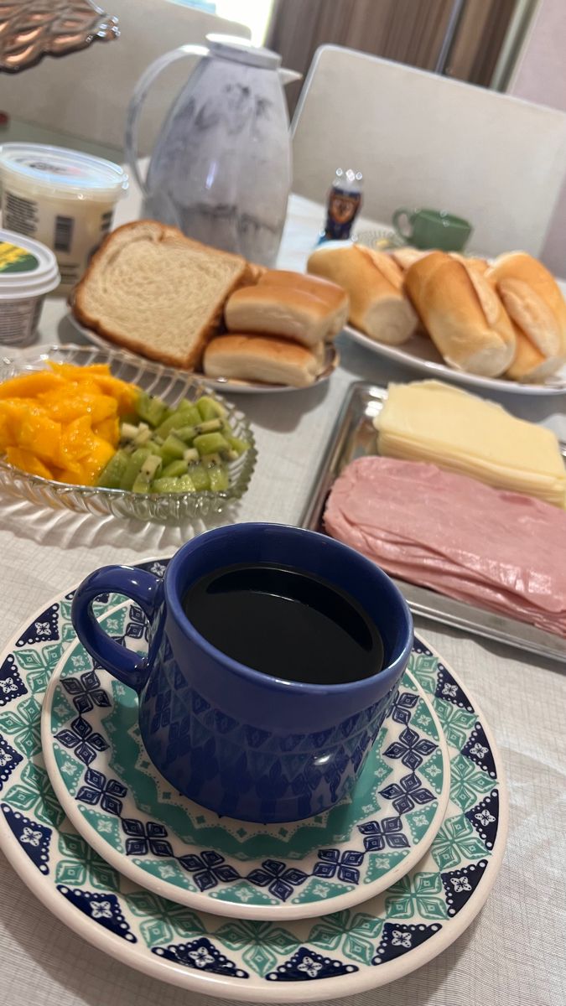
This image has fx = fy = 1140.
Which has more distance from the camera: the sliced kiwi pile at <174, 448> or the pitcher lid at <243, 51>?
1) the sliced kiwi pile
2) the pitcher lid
2
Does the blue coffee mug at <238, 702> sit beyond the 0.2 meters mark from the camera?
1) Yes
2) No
1
